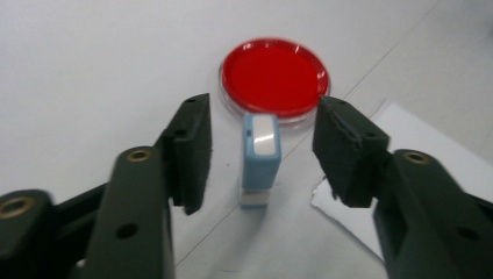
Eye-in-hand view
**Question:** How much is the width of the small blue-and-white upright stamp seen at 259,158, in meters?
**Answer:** 0.014

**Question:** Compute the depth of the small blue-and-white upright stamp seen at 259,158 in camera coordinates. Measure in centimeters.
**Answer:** 9.5

